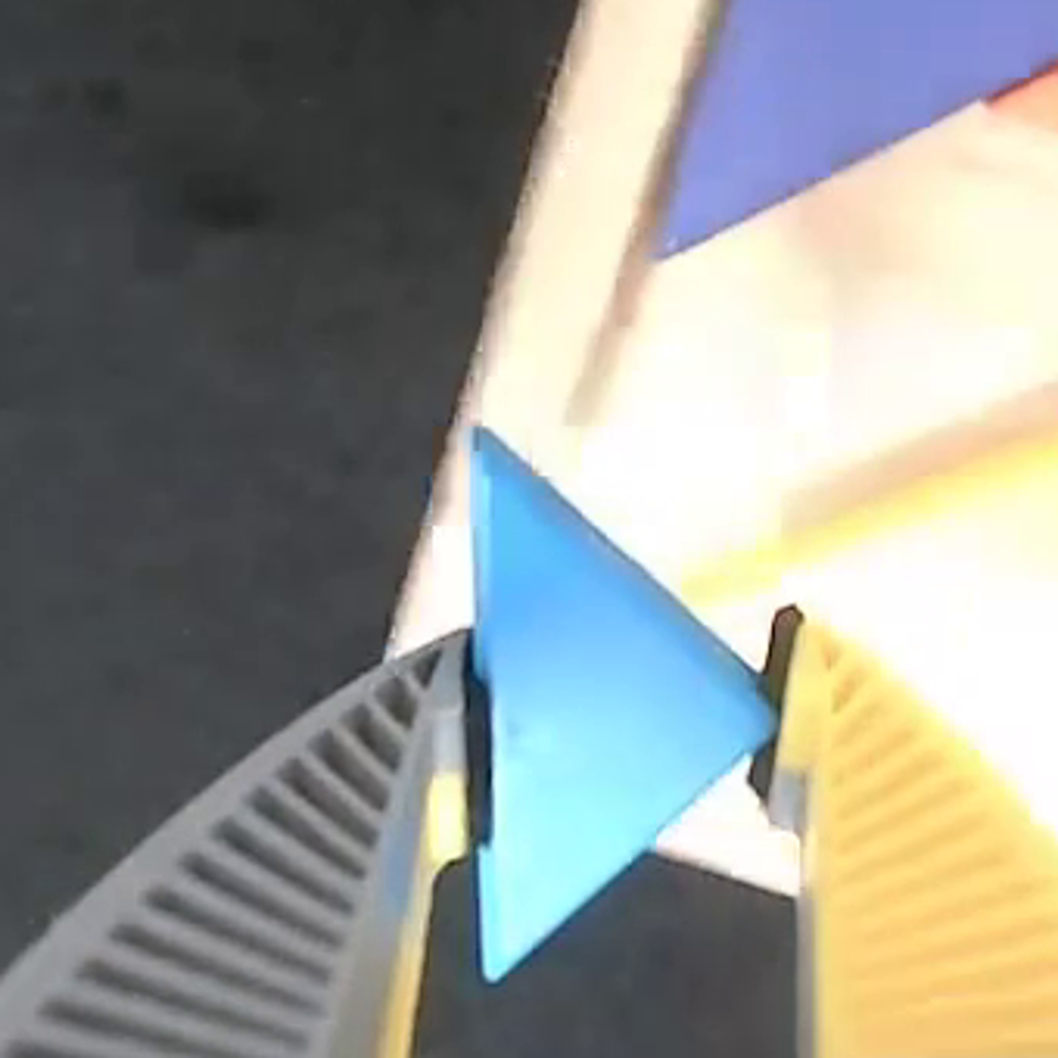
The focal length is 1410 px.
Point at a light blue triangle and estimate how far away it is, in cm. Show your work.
Pixel: (620, 707)
Endpoints: (490, 704), (764, 700)
Apparent size = sqrt((764 - 490)^2 + (704 - 700)^2) = 274 px
Physical size: about 2.3 cm
Distance = focal length * physical size / apparent size = 1410 * 2.3 / 274 = 11.8 cm
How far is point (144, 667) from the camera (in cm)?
16.1
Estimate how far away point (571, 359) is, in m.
0.143
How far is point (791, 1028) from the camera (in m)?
0.172
